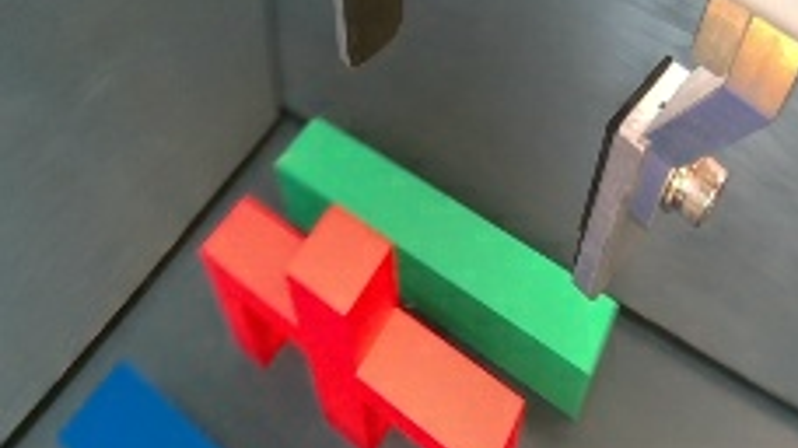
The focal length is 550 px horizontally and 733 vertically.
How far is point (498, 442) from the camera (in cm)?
21.2
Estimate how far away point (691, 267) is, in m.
0.298
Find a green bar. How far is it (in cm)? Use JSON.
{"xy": [463, 274], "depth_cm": 28.7}
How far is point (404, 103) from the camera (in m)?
0.358
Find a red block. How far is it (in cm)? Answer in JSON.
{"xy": [330, 292], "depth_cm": 20.6}
